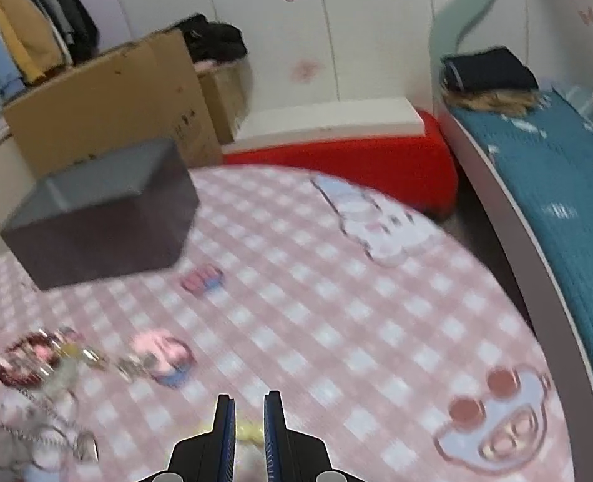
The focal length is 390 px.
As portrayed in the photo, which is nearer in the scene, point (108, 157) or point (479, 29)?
point (108, 157)

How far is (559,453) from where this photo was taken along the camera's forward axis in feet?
0.413

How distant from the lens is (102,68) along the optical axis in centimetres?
72.5

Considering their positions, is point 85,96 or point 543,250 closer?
point 543,250

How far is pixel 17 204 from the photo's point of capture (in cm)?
86.9

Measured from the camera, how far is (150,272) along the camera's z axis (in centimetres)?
27.0

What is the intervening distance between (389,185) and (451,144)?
28.5 centimetres

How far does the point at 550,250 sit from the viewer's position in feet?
2.096

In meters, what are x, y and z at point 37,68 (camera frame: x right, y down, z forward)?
(-0.739, -0.568, 0.892)

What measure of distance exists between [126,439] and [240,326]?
9.1 cm

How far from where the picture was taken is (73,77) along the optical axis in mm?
732

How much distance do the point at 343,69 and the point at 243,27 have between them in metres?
0.407

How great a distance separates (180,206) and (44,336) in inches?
5.60

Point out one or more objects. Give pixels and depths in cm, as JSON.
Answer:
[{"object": "small pendant", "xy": [88, 446], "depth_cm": 16.2}]

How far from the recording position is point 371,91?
145.8 centimetres

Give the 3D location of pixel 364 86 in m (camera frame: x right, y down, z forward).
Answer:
(0.279, -0.623, 1.447)

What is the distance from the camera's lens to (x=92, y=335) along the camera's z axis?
22.9 cm

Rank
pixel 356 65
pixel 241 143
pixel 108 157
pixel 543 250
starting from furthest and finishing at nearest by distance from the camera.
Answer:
pixel 356 65 > pixel 241 143 > pixel 543 250 > pixel 108 157
